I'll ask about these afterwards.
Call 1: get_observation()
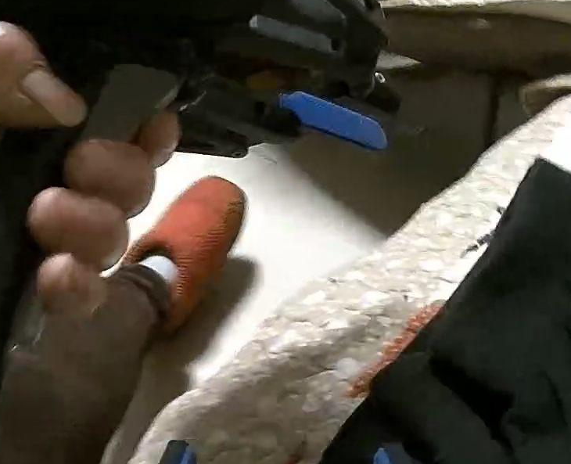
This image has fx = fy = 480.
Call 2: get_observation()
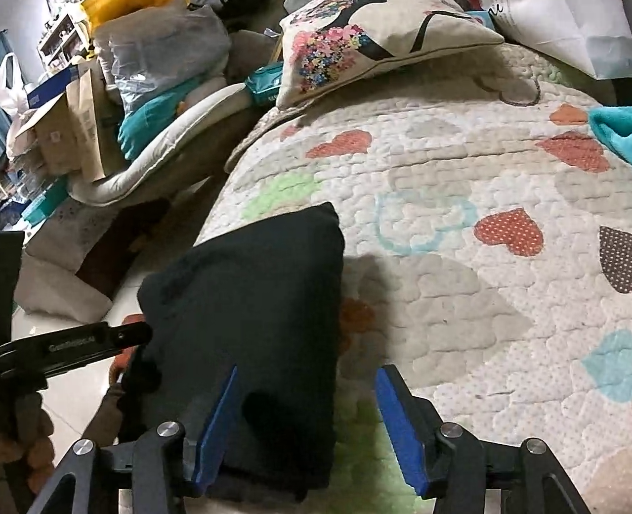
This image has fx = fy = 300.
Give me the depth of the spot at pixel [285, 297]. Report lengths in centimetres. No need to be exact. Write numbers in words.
sixteen centimetres

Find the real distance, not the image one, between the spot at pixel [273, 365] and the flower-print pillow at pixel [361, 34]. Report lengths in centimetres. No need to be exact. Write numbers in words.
forty-seven centimetres

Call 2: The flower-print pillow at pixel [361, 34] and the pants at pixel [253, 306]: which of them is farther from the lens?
the flower-print pillow

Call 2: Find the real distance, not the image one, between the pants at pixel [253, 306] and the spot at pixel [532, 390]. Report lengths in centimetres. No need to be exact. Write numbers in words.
eighteen centimetres

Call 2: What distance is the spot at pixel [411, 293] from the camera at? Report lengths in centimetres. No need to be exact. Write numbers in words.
twenty-two centimetres

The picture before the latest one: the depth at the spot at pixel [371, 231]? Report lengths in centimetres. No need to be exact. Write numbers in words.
eighty-one centimetres

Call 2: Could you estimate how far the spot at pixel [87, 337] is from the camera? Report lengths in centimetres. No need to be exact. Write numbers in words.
fourteen centimetres

